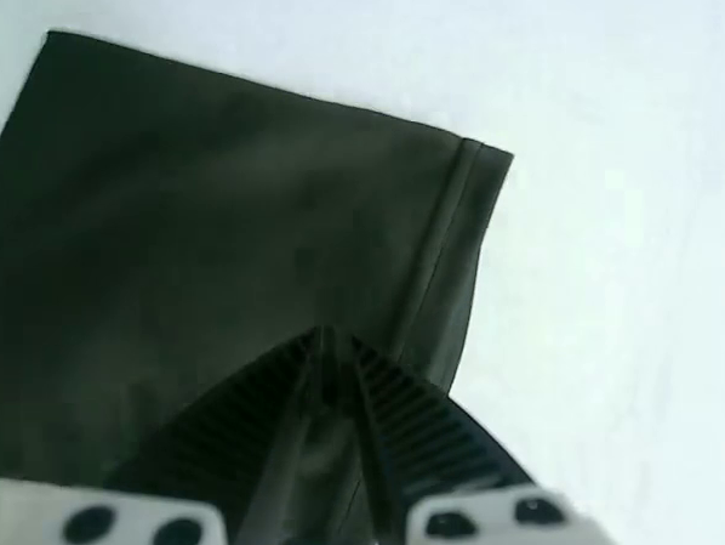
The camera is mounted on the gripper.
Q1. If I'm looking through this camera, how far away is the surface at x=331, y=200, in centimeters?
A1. Somewhere near 20.5 centimeters.

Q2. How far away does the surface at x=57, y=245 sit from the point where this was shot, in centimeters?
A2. About 19.8 centimeters from the camera.

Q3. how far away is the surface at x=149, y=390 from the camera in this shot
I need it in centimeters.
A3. 19.5 centimeters from the camera.

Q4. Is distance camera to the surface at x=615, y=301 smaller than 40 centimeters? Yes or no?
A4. yes

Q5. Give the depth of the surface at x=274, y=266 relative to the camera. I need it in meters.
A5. Around 0.202 meters.

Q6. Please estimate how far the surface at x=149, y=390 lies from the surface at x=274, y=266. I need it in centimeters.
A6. Somewhere around 6.2 centimeters.

